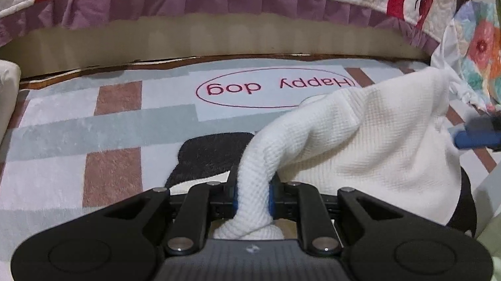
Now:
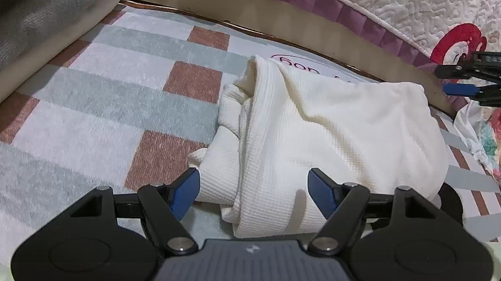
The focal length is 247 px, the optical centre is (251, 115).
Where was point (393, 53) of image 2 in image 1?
[342, 21]
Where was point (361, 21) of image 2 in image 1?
[292, 1]
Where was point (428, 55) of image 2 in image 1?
[383, 10]
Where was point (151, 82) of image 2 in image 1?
[69, 200]
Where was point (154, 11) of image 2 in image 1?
[56, 84]
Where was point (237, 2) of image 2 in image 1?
[138, 36]
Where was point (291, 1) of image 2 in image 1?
[199, 9]
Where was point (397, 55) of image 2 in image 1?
[348, 22]
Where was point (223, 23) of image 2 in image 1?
[132, 66]
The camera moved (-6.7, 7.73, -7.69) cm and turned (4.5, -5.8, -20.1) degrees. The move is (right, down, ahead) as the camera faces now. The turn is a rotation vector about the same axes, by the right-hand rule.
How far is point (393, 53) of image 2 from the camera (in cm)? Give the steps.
Match in image 1: (342, 21)
Lens distortion: too large to triangulate
Depth by eye ≈ 49.6 cm
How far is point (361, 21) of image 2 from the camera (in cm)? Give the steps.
Match in image 1: (292, 1)
Lens distortion: too large to triangulate
Depth by eye ≈ 45.4 cm
